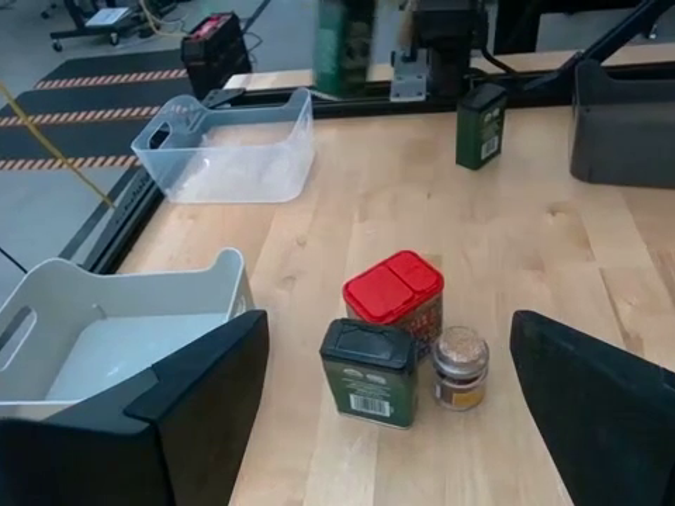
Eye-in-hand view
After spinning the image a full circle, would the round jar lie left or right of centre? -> Right
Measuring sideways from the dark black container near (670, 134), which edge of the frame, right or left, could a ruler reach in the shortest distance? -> Right
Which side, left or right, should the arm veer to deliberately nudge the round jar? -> Right
